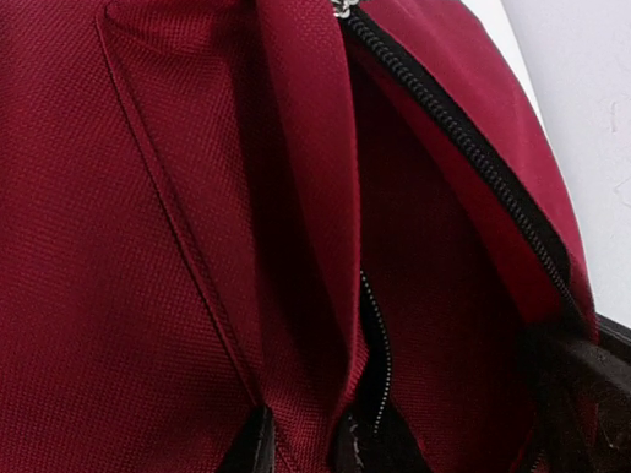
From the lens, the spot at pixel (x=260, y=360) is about 87mm away.
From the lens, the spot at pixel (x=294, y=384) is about 90mm away.
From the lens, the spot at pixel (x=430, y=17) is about 150mm away.
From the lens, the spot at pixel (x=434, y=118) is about 89mm away.
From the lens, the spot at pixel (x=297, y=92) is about 75mm away.
